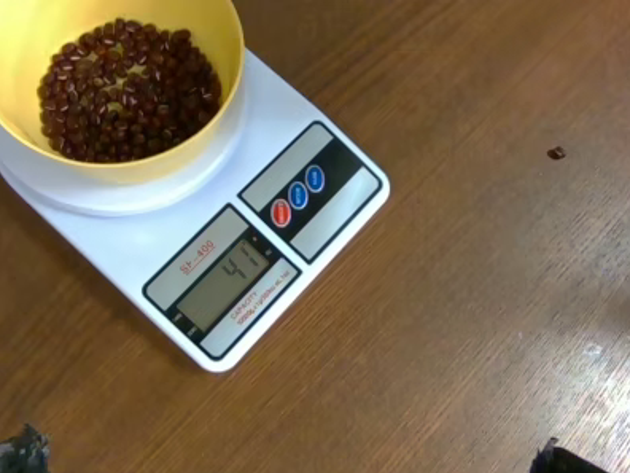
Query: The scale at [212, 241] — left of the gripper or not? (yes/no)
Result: yes
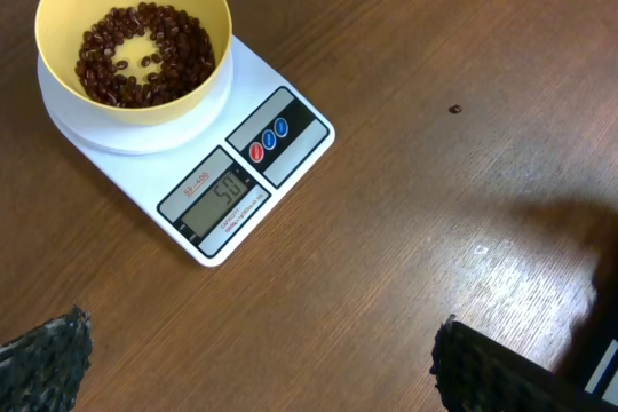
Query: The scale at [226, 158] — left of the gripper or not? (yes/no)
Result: yes
